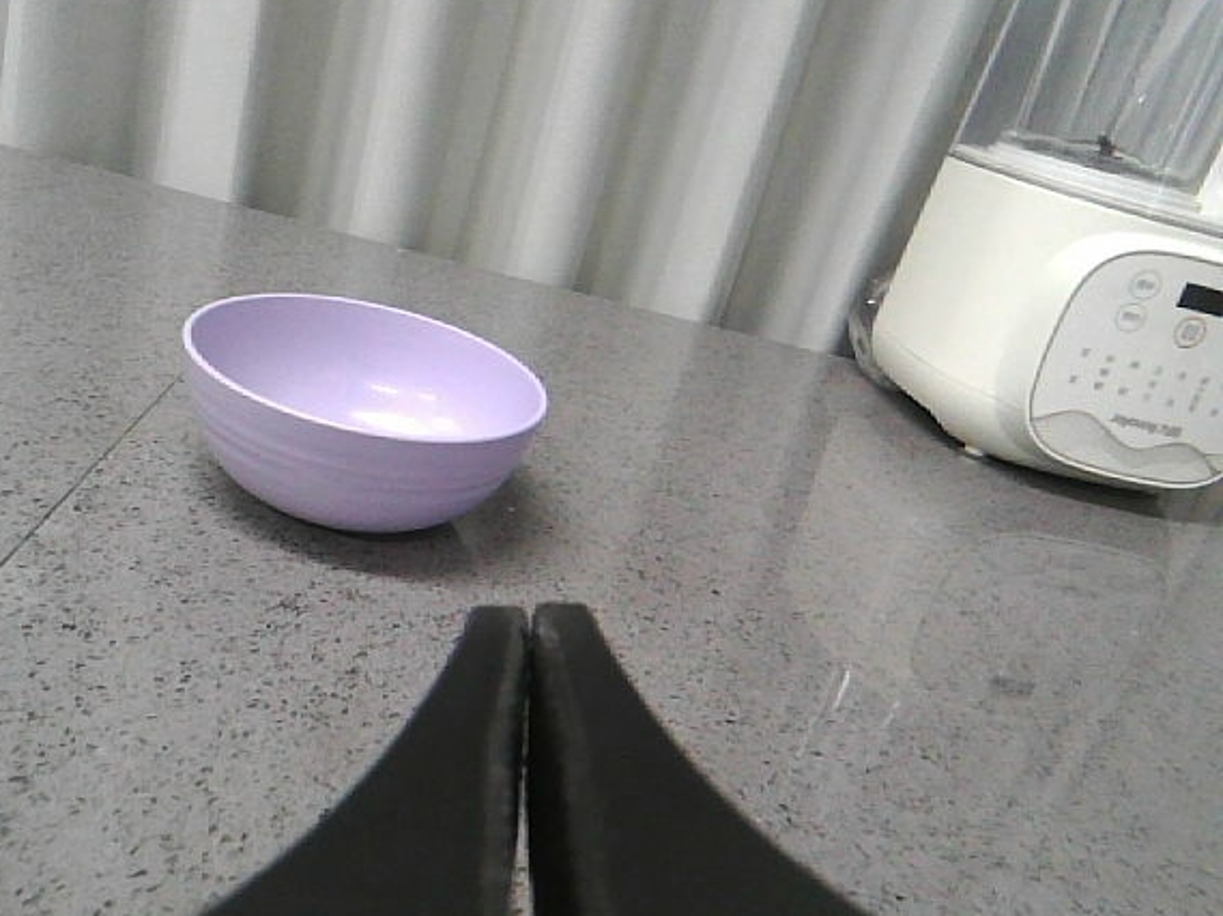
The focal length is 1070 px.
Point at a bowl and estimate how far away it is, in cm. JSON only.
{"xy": [422, 396], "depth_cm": 45.7}
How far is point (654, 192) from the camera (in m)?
0.834
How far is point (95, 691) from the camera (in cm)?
29.0
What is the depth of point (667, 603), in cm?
41.4
